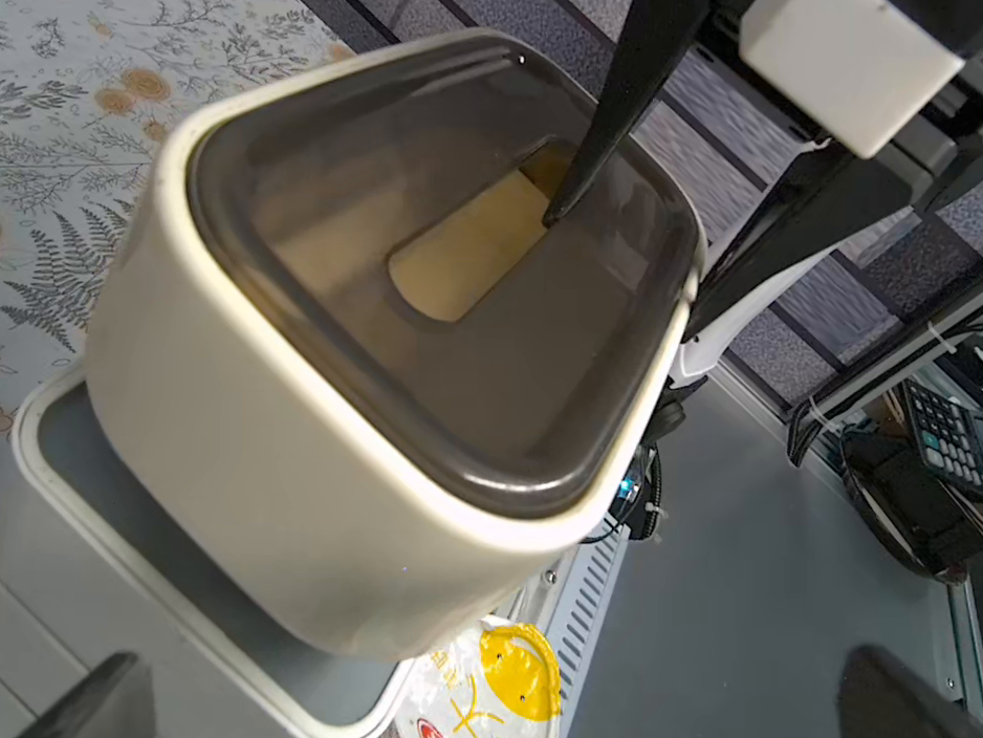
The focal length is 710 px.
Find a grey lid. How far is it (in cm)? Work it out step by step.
Position in the image: (333, 180)
Edges: (304, 90), (631, 406)
Size in pixels = sqrt((631 - 304)^2 + (406 - 90)^2) = 455 px
True size: about 10.5 cm
Depth = focal length * true size / size in pixels = 710 * 10.5 / 455 = 16.4 cm
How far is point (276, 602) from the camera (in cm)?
14.6
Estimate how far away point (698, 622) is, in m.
0.59
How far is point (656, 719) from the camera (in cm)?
51.2
